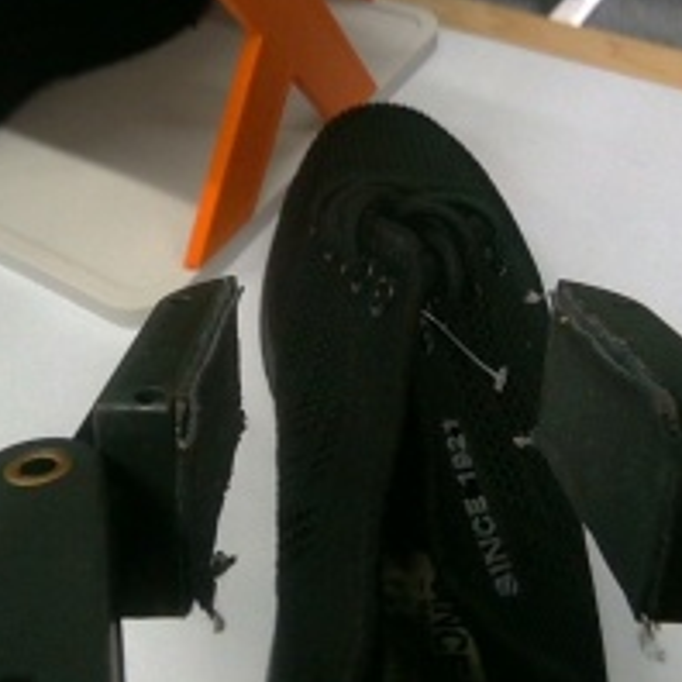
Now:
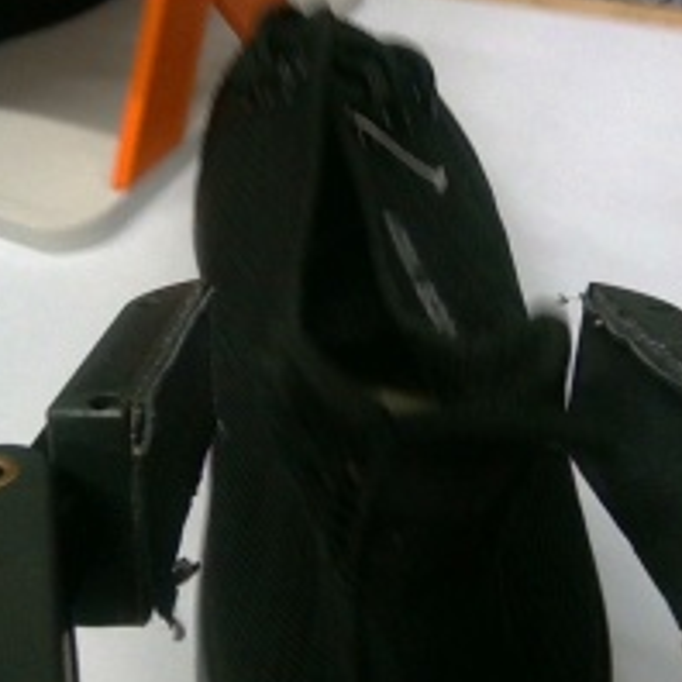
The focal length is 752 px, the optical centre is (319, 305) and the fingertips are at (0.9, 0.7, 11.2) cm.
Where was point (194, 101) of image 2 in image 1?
[270, 169]
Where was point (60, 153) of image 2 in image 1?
[134, 218]
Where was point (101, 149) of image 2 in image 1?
[175, 219]
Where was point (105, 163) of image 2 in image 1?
[178, 238]
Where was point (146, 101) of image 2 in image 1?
[222, 185]
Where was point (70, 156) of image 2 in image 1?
[144, 223]
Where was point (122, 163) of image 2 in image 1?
[194, 245]
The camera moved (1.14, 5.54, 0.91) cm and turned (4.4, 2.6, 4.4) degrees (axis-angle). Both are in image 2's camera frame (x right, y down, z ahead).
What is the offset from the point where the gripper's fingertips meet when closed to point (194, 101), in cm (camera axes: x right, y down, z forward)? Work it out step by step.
Same point in image 1: (270, 169)
Lens distortion: small
With the camera's turn undone = (270, 169) rotated by (-4.4, -2.6, -4.4) degrees = (228, 233)
Parallax in y = 233 - 101 = 132 px
Pixels from centre = 233 - 305 = -72 px
Depth = (focal length · move down - pixels from centre · move ahead) / parallax = (752 · 5.54 - (-72) · 0.91) / 132 = (4166.08 - (-65.52)) / 132 = 4231.6 / 132 = 32.1 cm
Right of the camera = (x - centre x) · depth / focal length = (194 - 319) · 32.1 / 752 = -5.3 cm
Down from the camera = (y - centre y) · depth / focal length = (101 - 305) · 32.1 / 752 = -8.7 cm
From the fingertips = (right, down, depth) - fingertips = (-5.3, -8.7, 32.1) - (0.9, 0.7, 11.2) = (-6.2, -9.4, 20.9) cm
If I closed now, would that point be between the fingertips? no
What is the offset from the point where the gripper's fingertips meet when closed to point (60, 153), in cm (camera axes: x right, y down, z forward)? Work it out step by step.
Same point in image 1: (134, 218)
Lens distortion: small
With the camera's turn undone = (134, 218) rotated by (-4.4, -2.6, -4.4) degrees = (94, 291)
Parallax in y = 291 - 153 = 138 px
Pixels from centre = 291 - 305 = -14 px
Depth = (focal length · move down - pixels from centre · move ahead) / parallax = (752 · 5.54 - (-14) · 0.91) / 138 = (4166.08 - (-12.74)) / 138 = 4178.82 / 138 = 30.3 cm
Right of the camera = (x - centre x) · depth / focal length = (60 - 319) · 30.3 / 752 = -10.4 cm
Down from the camera = (y - centre y) · depth / focal length = (153 - 305) · 30.3 / 752 = -6.1 cm
From the fingertips = (right, down, depth) - fingertips = (-10.4, -6.1, 30.3) - (0.9, 0.7, 11.2) = (-11.3, -6.8, 19.1) cm
If I closed now, would that point be between the fingertips? no
